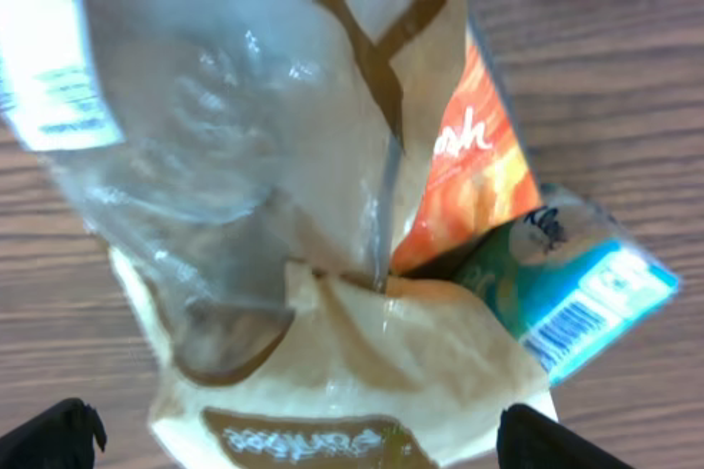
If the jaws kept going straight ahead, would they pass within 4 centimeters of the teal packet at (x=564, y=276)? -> No
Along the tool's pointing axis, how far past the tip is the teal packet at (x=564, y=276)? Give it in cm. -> 5 centimeters
